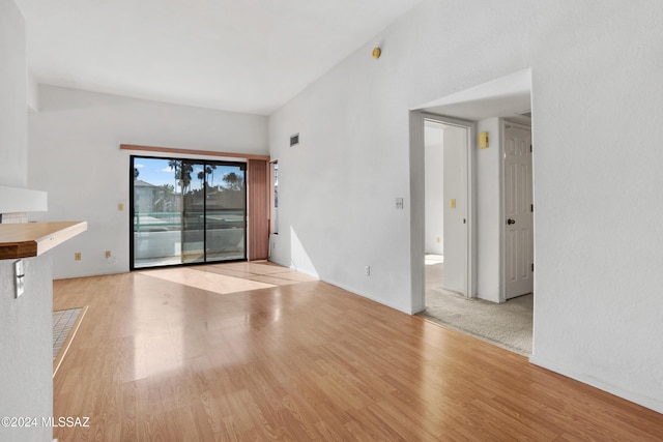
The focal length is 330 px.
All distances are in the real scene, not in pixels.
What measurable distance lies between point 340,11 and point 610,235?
10.1 feet

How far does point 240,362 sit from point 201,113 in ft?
17.9

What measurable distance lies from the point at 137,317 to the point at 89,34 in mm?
3242

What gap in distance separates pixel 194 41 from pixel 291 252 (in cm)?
360

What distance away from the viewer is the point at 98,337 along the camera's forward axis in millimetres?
2891

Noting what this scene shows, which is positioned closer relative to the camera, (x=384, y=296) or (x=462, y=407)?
(x=462, y=407)

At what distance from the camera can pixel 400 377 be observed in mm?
2197

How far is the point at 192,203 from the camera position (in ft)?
21.3

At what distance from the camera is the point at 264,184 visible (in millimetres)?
7066

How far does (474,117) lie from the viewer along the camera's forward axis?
3.77m

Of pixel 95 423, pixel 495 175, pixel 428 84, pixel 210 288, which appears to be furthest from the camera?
pixel 210 288

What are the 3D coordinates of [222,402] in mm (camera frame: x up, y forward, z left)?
(-1062, 1929, 640)

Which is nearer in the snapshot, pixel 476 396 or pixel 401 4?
pixel 476 396

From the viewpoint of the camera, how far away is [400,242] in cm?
360

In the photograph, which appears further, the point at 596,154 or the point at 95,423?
the point at 596,154

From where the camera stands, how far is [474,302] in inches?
151

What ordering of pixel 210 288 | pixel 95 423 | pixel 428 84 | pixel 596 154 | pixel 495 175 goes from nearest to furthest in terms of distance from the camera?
pixel 95 423 → pixel 596 154 → pixel 428 84 → pixel 495 175 → pixel 210 288

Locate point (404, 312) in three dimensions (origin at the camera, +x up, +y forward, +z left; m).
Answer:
(-0.98, 3.53, -0.78)

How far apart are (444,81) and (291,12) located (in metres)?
1.72

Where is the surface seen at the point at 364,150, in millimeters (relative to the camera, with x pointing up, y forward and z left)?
(878, 4105, -407)

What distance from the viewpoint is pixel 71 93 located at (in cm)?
537

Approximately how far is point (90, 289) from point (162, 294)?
1.17 metres

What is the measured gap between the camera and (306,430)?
5.53ft
